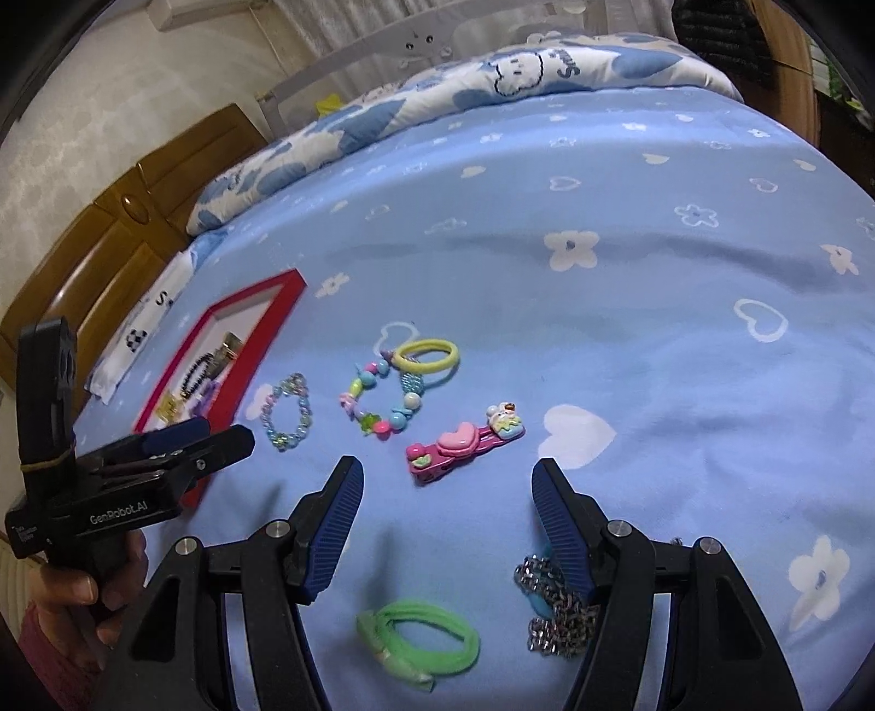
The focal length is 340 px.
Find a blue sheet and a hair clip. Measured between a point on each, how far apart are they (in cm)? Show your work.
Blue sheet: pixel (645, 267), depth ≈ 19.3 cm
Hair clip: pixel (457, 448), depth ≈ 15.7 cm
Offset across the image ≈ 17.0 cm
Depth offset = 19.3 - 15.7 = 3.6 cm
Total distance = sqrt(offset across the image^2 + depth offset^2) = sqrt(17.0^2 + 3.6^2) = 17.4 cm
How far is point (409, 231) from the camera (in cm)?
34.7
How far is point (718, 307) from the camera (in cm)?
15.0
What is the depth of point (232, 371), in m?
0.27
